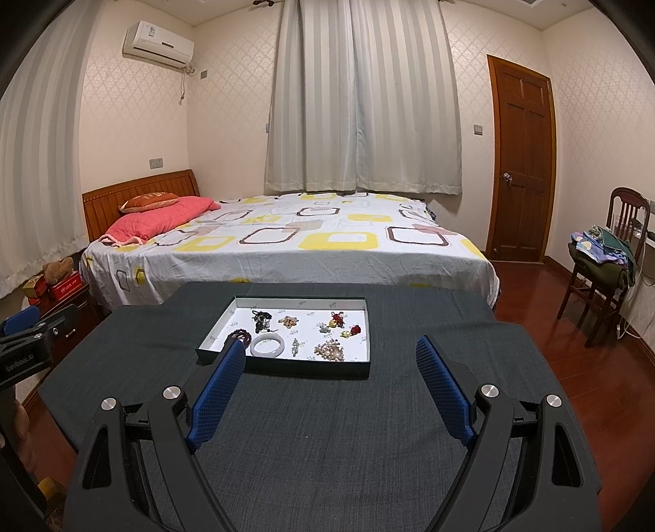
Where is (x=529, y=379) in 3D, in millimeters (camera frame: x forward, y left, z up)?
(325, -366, -195)

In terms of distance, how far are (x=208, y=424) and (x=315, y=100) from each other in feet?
7.149

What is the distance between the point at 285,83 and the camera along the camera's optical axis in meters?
1.650

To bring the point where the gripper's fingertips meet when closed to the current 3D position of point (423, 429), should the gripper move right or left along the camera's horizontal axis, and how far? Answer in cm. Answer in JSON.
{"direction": "right", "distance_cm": 13.1}

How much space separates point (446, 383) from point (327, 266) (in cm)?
68.5

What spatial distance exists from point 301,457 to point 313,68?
2.324m

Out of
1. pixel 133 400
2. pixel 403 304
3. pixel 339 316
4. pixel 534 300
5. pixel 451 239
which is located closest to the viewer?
pixel 133 400

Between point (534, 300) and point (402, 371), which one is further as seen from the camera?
point (534, 300)

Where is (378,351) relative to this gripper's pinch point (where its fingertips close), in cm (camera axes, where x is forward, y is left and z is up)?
(32.6, -8.8, -11.0)

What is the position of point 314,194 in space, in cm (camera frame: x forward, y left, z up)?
(200.6, 13.7, 65.8)

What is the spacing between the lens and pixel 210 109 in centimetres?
184.9

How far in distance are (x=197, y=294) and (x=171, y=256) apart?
0.299 metres

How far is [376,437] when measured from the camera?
291mm

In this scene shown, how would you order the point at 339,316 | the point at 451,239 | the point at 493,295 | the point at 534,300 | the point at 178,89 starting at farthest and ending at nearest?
the point at 178,89
the point at 534,300
the point at 451,239
the point at 493,295
the point at 339,316

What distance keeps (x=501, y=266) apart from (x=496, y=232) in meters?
0.328

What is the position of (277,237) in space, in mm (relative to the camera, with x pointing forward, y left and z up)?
(949, 208, 143)

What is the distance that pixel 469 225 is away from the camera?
2.025 m

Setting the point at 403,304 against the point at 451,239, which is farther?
the point at 451,239

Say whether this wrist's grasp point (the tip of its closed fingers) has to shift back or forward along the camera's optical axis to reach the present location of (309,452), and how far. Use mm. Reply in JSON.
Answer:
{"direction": "forward", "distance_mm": 145}

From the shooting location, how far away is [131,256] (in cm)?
89.7

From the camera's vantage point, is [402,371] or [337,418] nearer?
[337,418]

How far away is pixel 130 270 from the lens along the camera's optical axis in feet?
2.941

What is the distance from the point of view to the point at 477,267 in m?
0.690

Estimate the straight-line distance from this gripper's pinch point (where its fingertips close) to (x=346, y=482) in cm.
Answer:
24.3

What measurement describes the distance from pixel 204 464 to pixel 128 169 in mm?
2119

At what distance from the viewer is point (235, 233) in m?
1.058

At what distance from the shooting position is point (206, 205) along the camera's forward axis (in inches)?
65.82
